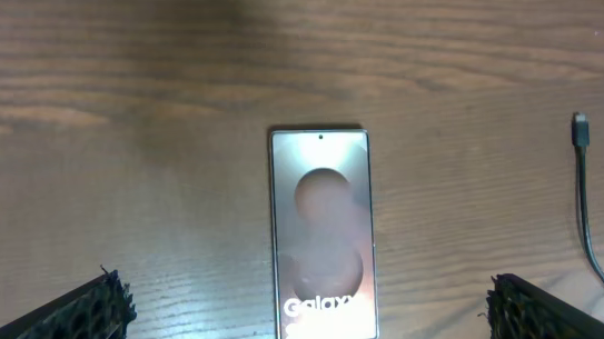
the phone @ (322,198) L/R of the gripper ... right
depth at the phone ... 27.2 centimeters
